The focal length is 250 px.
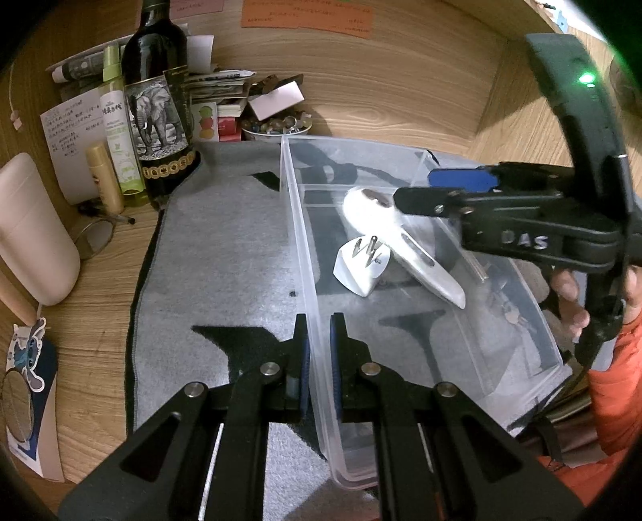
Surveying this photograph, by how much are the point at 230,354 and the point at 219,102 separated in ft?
0.915

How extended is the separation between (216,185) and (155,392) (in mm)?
224

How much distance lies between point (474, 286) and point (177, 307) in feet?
0.912

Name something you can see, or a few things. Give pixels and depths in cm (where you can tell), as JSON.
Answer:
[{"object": "grey mat", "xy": [225, 249], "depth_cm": 21.1}, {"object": "clear plastic bin", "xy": [295, 225]}, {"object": "white plug adapter", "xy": [361, 267], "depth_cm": 18.0}, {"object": "dark wine bottle", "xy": [159, 108], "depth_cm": 15.8}]

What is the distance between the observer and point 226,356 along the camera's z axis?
0.151 meters

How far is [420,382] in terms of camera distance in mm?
156

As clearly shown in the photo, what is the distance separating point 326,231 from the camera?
0.241 metres

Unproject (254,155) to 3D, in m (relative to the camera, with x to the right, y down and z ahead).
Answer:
(-0.086, -0.134, 0.292)

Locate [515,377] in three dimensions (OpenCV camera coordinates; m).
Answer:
(0.181, 0.110, 0.157)

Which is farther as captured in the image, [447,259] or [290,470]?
[447,259]

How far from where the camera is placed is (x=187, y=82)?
0.552ft

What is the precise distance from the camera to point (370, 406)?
6.4 centimetres

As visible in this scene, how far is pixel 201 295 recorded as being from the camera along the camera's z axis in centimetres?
17.8

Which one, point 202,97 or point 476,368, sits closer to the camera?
point 476,368

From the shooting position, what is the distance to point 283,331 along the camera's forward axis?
0.557ft

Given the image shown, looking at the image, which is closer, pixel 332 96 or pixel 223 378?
pixel 223 378

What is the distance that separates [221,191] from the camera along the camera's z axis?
10.09 inches

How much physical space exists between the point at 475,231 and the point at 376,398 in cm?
8.0
